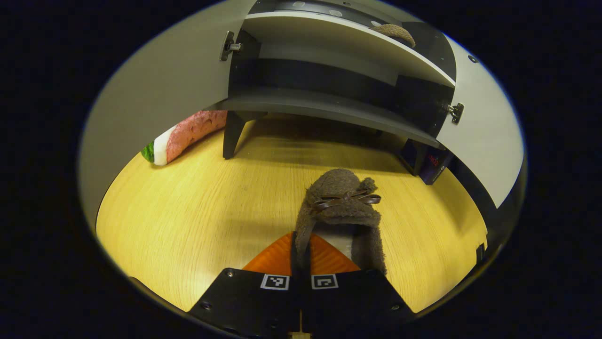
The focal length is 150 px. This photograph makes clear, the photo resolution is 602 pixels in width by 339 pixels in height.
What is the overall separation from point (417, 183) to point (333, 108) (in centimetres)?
29.5

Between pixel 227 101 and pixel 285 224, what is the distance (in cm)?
20.9

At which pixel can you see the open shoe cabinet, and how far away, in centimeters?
(329,108), 21.7 centimeters

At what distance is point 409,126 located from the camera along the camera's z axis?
25.2 cm

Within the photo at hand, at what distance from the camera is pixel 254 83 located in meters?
0.36

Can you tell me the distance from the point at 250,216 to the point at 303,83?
16.89 inches

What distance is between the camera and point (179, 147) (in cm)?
23.4

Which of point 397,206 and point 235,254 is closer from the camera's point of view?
point 235,254

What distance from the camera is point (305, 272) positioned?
0.08 meters

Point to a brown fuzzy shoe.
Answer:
(341, 207)

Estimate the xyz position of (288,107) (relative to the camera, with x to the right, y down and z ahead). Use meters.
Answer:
(-0.017, -0.103, 0.196)

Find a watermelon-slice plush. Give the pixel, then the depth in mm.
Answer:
[188, 136], 249 mm

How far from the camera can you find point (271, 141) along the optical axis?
1.075 ft

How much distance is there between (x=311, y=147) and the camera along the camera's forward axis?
330 mm

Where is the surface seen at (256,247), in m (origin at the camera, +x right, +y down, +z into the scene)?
(-0.050, 0.100, 0.147)

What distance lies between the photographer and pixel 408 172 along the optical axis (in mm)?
328

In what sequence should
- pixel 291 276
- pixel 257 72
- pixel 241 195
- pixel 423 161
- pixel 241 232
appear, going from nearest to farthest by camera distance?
pixel 291 276
pixel 241 232
pixel 241 195
pixel 423 161
pixel 257 72

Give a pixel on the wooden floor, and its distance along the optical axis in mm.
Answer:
[197, 207], 172 mm

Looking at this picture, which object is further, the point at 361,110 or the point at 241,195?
the point at 361,110

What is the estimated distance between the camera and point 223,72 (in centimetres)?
13.7

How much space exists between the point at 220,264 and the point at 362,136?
1.603ft
